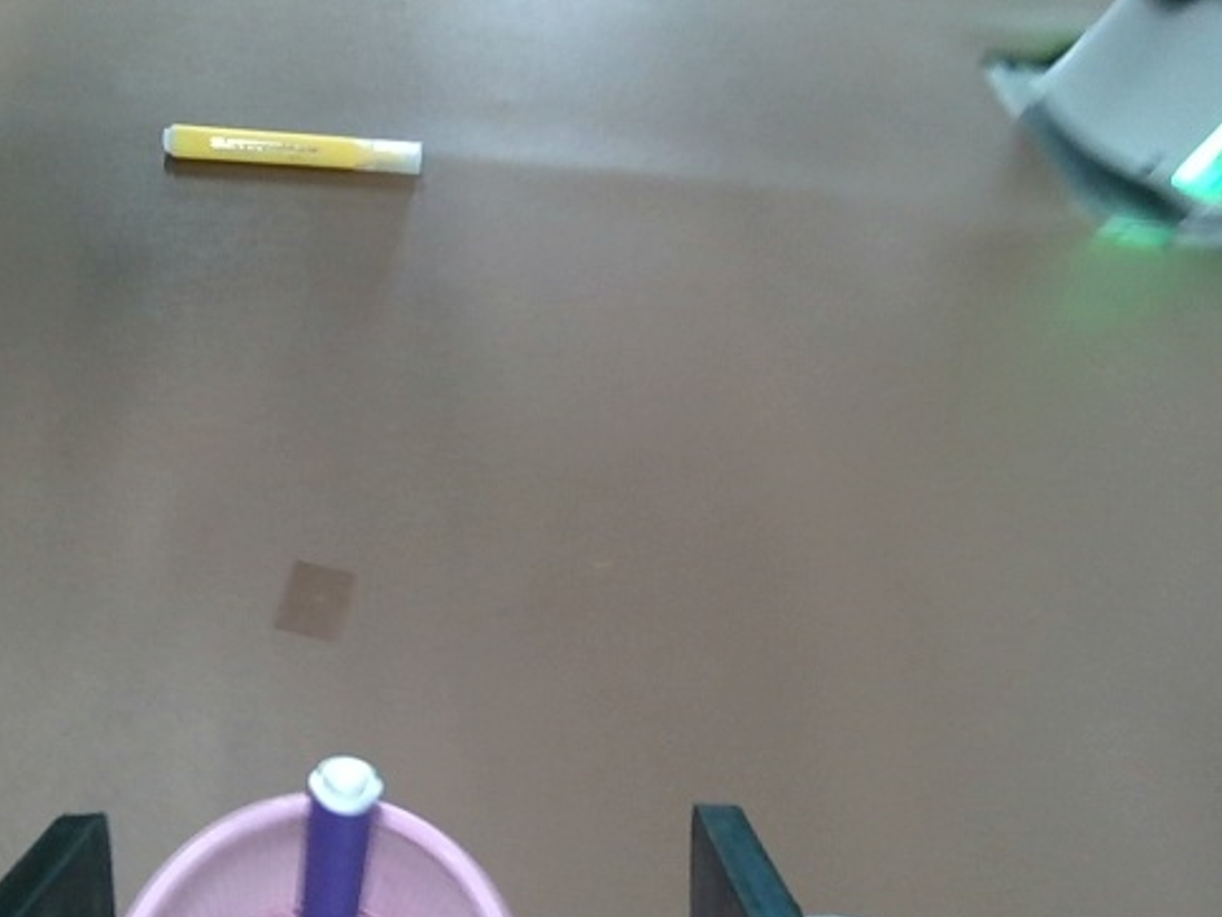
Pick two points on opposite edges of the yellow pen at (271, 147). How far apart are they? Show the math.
Physical size ≈ 13.7 cm
Edges: (162, 140), (419, 157)
Apparent size = √((419 - 162)² + (157 - 140)²) = 258 px
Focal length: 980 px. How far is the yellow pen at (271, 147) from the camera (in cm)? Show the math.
Distance = focal length · physical size / apparent size = 980 · 13.7 / 258 = 52.0 cm
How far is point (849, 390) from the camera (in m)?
0.493
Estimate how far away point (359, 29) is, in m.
0.627
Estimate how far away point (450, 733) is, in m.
0.353
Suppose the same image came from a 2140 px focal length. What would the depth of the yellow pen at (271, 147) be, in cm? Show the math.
Distance = focal length · physical size / apparent size = 2140 · 13.7 / 258 = 113.6 cm
